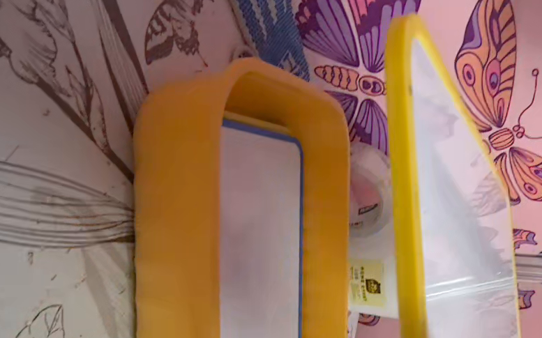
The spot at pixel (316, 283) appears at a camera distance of 502mm.
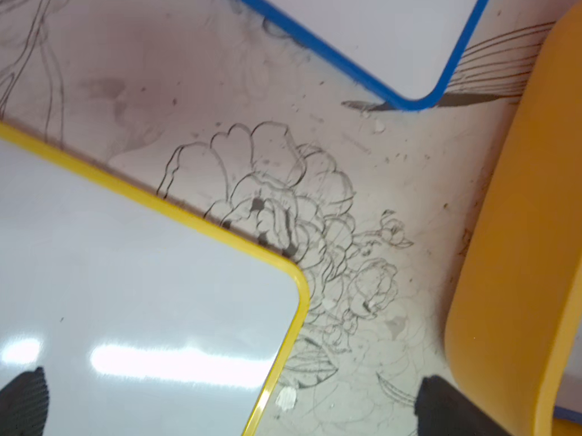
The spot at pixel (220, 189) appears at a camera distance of 181mm.
